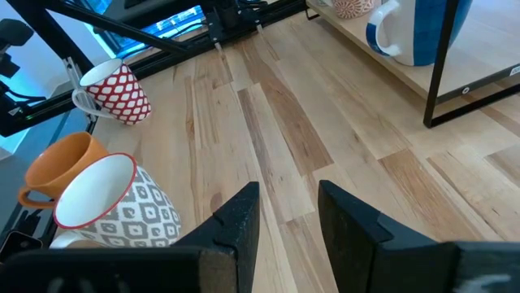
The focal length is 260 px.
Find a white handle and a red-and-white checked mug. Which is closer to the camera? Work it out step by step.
White handle: pixel (376, 19), depth ≈ 27.1 cm
Red-and-white checked mug: pixel (109, 82), depth ≈ 43.9 cm
Compare the depths: 27.1 < 43.9
Answer: white handle
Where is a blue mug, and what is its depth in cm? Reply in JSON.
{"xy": [412, 17], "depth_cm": 26.5}
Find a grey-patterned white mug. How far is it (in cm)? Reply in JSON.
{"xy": [114, 211], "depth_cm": 23.0}
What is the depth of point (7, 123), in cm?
64.2
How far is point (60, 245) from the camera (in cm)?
22.8
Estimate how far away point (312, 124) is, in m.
0.371
